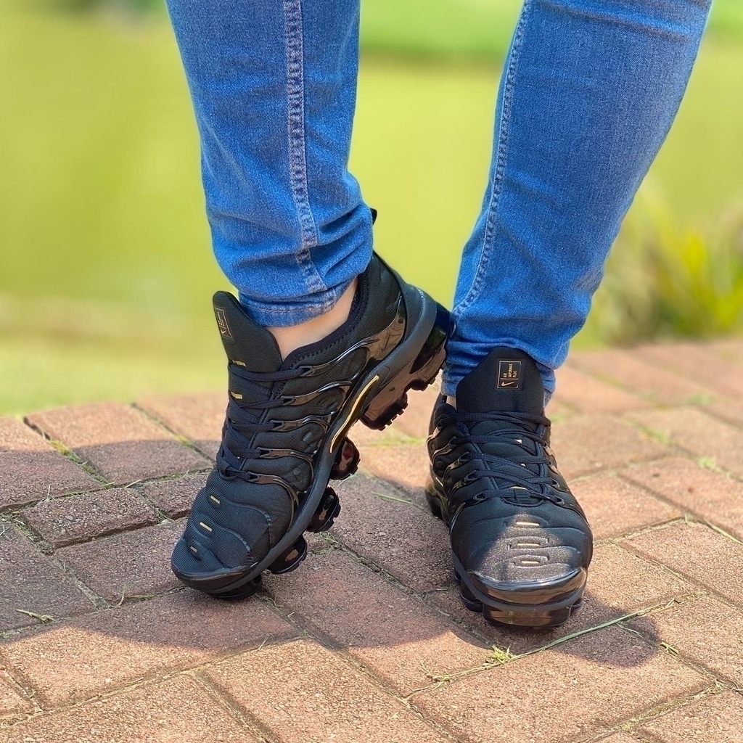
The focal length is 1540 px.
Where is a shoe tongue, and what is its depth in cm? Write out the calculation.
Pixel: (502, 384)
Edges: (456, 392), (540, 379)
Span in the image = √((540 - 456)² + (392 - 379)²) = 85 px
True span ≈ 6.4 cm
Depth = focal length · true span / span in the image = 1540 · 6.4 / 85 = 116.0 cm
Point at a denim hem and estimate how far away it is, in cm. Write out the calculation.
Pixel: (292, 308)
Edges: (249, 315), (350, 284)
Span in the image = √((350 - 249)² + (315 - 284)²) = 106 px
True span ≈ 7.4 cm
Depth = focal length · true span / span in the image = 1540 · 7.4 / 106 = 107.5 cm
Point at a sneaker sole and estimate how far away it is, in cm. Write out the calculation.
Pixel: (341, 452)
Edges: (234, 598), (445, 311)
Span in the image = √((445 - 234)² + (598 - 311)²) = 356 px
True span ≈ 26.2 cm
Depth = focal length · true span / span in the image = 1540 · 26.2 / 356 = 113.3 cm
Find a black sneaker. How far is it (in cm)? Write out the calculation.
Pixel: (302, 428)
Edges: (192, 585), (403, 282)
Span in the image = √((403 - 192)² + (585 - 282)²) = 369 px
True span ≈ 26.0 cm
Depth = focal length · true span / span in the image = 1540 · 26.0 / 369 = 108.5 cm
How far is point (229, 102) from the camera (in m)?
1.01
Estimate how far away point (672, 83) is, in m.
1.09
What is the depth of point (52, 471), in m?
1.23
